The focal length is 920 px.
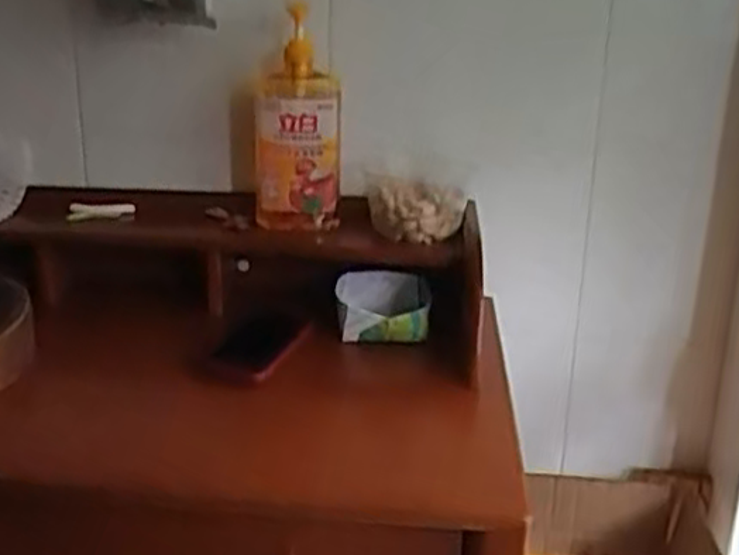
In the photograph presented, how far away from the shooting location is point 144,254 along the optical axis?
1.128 m

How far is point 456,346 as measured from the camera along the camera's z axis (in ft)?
3.496

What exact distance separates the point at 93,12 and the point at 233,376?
19.05 inches

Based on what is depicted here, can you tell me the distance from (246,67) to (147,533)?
582 mm

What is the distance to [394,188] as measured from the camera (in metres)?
1.047

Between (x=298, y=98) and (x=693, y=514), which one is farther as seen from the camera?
(x=693, y=514)

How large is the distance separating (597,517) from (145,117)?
0.796 meters

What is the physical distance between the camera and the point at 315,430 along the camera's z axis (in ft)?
3.387

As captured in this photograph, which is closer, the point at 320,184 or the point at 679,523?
the point at 320,184

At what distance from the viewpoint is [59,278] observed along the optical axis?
3.652ft

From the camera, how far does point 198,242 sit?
113.4 cm

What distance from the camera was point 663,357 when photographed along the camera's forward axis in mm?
1497

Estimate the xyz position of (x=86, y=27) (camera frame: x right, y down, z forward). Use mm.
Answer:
(-344, -305, 1095)

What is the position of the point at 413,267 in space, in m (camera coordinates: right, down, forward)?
(0.053, -0.012, 1.120)

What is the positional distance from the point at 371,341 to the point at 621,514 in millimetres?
455

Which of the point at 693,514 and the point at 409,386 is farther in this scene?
the point at 693,514

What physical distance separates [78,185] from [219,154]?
201 millimetres

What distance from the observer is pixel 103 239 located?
1.136 metres

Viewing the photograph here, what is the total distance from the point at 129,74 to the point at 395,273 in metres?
0.413

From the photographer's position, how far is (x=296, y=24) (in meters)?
1.049

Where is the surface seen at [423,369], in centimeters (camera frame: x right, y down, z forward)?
(6.1, 10.5, 106.5)
